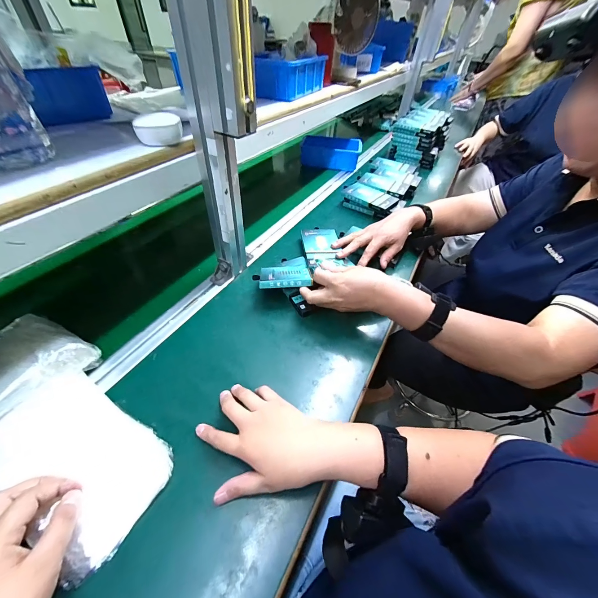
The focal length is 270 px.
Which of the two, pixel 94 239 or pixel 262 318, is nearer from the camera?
pixel 262 318

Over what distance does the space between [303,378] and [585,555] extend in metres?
0.30

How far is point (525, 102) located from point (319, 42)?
1.08 meters

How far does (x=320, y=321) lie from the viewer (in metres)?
0.46

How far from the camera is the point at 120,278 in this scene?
0.74m

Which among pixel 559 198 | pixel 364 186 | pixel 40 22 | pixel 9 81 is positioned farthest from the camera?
pixel 364 186

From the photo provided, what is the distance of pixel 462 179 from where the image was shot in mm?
1409

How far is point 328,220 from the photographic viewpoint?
0.71 m

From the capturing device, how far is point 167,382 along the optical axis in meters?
0.37

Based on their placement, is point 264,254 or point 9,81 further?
point 264,254

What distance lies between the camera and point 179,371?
15.14 inches

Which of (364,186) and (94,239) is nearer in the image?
(94,239)

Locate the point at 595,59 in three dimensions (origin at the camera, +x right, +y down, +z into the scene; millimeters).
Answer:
(401, -323, 365)

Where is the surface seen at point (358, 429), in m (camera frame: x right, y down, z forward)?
(0.063, 0.137, 0.284)

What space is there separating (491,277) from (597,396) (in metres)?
1.07

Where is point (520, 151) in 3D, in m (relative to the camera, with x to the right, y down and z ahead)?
(1.007, -0.672, 1.229)

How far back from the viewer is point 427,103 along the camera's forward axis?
176.2 centimetres

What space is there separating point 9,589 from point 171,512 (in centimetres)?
11.6

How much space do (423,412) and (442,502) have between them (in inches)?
35.05

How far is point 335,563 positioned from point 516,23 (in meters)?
2.19

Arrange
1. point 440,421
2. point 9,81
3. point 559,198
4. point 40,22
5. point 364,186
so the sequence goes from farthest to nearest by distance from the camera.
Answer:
point 440,421 → point 364,186 → point 559,198 → point 40,22 → point 9,81

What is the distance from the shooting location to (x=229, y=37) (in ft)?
0.90

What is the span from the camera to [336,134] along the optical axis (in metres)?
1.50
